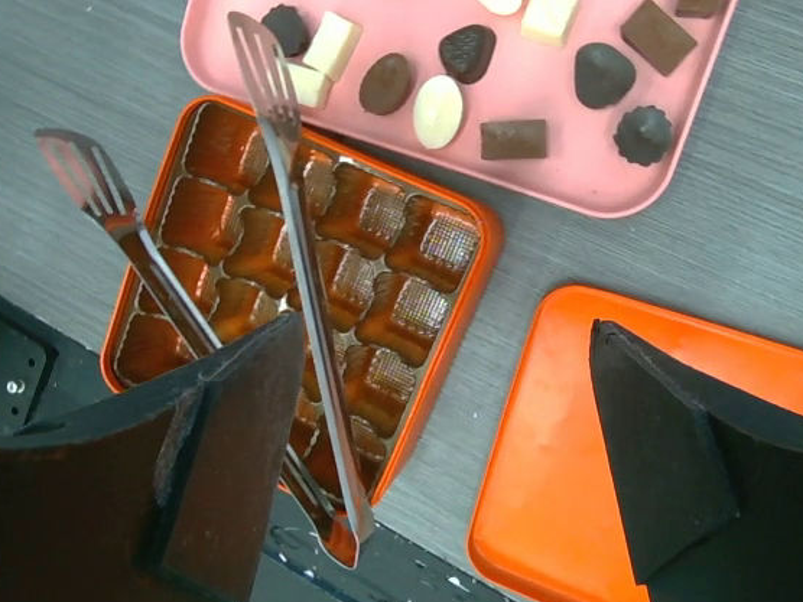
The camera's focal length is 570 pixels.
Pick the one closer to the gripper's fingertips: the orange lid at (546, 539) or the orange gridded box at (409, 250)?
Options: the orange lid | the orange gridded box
the orange gridded box
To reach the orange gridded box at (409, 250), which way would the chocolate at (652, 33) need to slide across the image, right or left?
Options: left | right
left
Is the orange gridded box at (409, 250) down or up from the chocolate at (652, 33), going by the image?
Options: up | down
down
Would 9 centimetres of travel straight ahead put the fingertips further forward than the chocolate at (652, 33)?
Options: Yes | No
No
